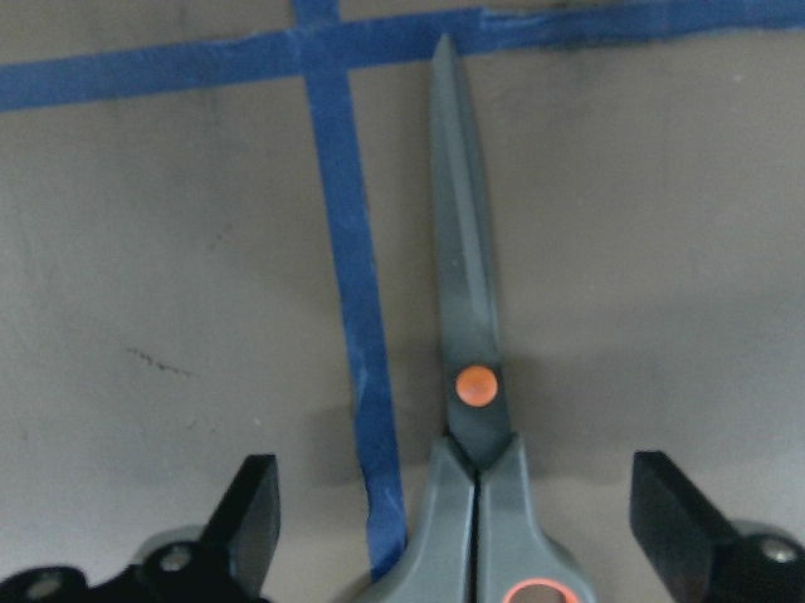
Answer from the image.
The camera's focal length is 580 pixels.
How much jaw opening does the orange pivot rivet at (x=476, y=383) require? (Unit: cm) No need to be exact. Reply in plain English. Answer: It's about 1 cm across.
